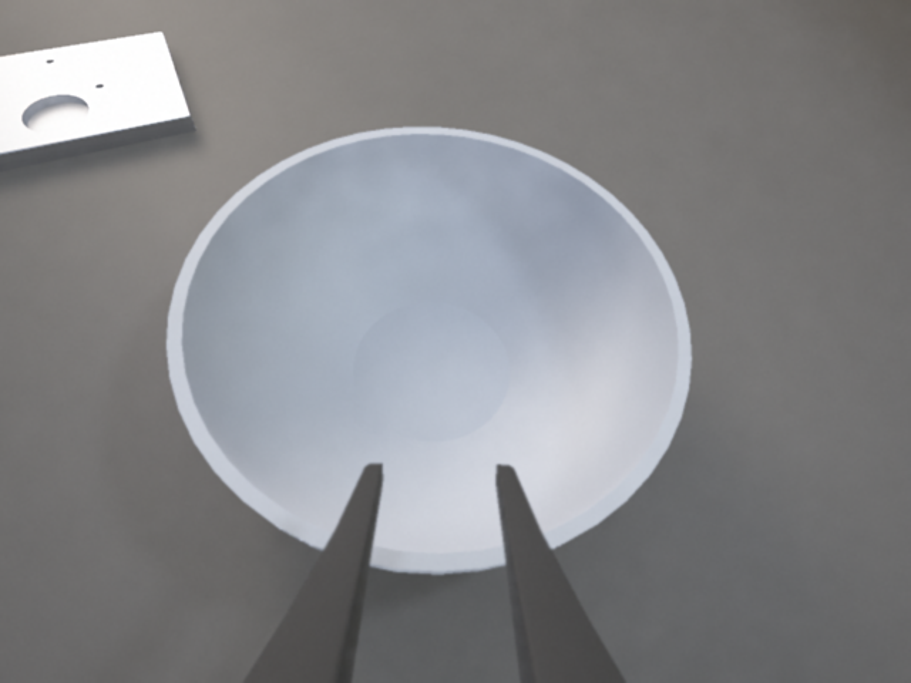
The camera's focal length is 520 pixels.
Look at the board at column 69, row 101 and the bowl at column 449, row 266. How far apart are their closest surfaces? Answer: approx. 10.2 cm
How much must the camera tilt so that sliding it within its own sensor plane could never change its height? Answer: approx. 30 deg
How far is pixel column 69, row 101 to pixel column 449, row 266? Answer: approx. 20.7 cm
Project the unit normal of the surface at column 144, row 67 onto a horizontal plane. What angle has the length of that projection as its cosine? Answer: approx. 90 deg
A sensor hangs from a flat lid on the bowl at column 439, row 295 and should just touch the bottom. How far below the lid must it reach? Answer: approx. 4.8 cm
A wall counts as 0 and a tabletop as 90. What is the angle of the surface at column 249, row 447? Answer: approx. 33 deg
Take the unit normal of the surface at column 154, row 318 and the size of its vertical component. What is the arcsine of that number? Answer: approx. 90 deg
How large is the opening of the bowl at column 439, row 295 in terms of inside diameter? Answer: approx. 14.7 cm
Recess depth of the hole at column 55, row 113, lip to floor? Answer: approx. 0.5 cm
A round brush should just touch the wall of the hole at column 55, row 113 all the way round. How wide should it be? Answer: approx. 2.8 cm
